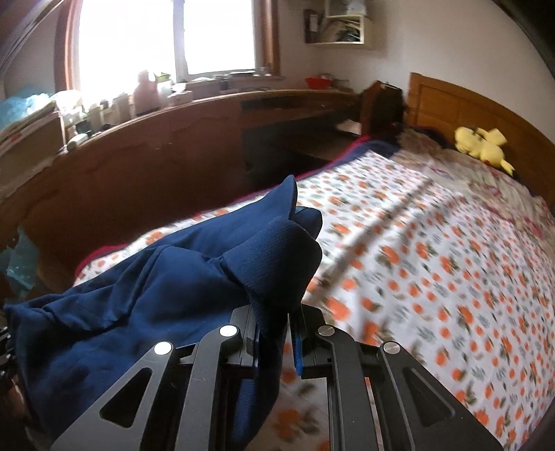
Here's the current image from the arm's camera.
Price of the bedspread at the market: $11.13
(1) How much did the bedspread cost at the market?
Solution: $11.13
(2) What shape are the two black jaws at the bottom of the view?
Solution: They are long, straight and narrow, like flat bars.
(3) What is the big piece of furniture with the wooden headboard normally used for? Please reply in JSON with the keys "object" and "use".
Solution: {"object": "bed", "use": "sleeping and resting"}
(4) What's the z-distance of the bed located at (433, 243) from the camera (m)?
Solution: approx. 0.395 m
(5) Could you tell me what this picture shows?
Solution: A gripper with black jaws holds up a dark navy cloth in a bedroom, beside a bed with a floral cover and a wooden headboard.
